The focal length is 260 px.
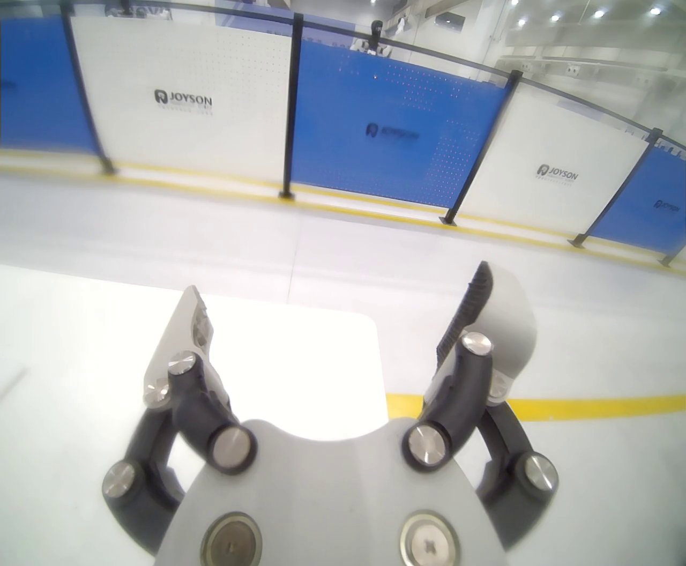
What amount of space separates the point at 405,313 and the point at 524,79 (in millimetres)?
1806

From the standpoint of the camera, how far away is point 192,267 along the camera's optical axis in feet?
4.491

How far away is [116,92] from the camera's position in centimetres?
163.1

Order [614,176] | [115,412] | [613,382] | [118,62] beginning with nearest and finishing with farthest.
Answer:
[115,412] → [613,382] → [118,62] → [614,176]

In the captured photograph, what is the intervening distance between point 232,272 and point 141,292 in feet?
3.187

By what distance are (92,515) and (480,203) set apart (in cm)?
265.9

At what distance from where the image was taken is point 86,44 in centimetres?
143.1

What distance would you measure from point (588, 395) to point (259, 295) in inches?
67.62

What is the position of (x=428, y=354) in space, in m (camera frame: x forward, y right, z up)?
(1.219, 0.414, -0.392)

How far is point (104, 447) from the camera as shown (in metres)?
0.277

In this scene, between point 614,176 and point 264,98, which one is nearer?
point 264,98

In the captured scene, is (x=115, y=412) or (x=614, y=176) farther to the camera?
(x=614, y=176)

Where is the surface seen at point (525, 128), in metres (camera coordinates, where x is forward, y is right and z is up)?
(1.867, 1.386, 1.071)

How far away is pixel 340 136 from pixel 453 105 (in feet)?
2.700

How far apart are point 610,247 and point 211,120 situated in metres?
3.823

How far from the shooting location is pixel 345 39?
1.537m

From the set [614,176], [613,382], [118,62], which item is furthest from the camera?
[614,176]

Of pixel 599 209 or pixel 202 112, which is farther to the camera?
pixel 599 209

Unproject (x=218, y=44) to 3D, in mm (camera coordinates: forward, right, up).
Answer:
(1503, -755, 1400)

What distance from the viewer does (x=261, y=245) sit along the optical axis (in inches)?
62.50

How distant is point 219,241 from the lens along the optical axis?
1.545m

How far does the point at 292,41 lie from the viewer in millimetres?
1517

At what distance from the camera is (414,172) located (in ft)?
6.764
